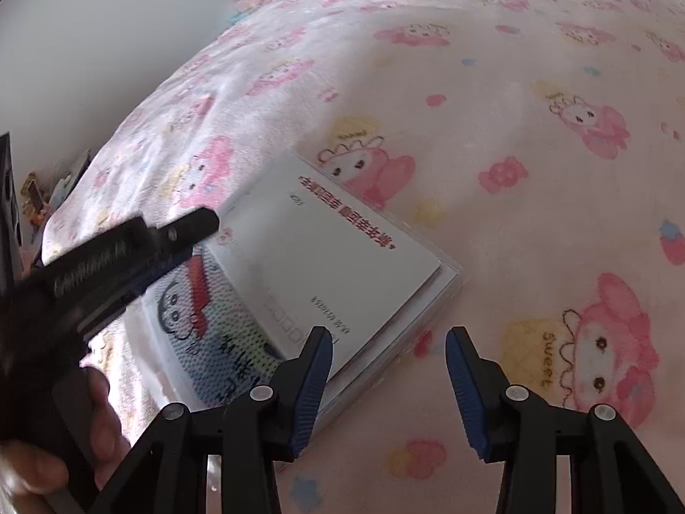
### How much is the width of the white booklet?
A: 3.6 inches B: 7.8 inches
A

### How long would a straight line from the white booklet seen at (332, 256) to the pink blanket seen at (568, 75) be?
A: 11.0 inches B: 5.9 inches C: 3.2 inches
A

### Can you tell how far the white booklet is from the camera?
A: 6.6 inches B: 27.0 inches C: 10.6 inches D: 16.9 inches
A

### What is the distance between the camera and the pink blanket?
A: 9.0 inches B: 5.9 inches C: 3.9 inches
A

